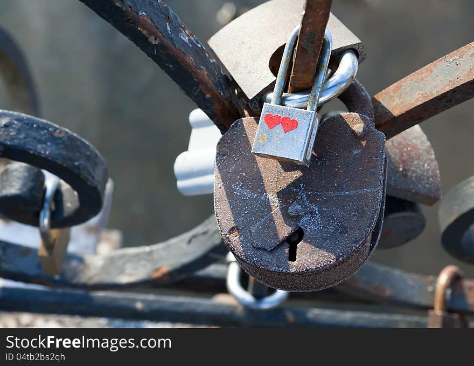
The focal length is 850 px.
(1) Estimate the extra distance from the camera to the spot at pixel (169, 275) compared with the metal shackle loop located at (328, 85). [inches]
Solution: 8.5 inches
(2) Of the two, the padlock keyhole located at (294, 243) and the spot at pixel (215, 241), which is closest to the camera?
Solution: The padlock keyhole located at (294, 243)
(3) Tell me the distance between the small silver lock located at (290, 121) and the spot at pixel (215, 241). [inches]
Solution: 7.8 inches
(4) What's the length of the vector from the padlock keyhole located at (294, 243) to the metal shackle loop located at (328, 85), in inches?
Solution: 3.3 inches
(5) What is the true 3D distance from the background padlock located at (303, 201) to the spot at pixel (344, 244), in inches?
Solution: 1.2 inches
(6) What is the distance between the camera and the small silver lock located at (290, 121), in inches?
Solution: 16.9 inches
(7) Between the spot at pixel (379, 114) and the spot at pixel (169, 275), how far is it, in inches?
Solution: 9.6 inches
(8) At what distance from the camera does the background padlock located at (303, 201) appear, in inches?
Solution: 17.4 inches
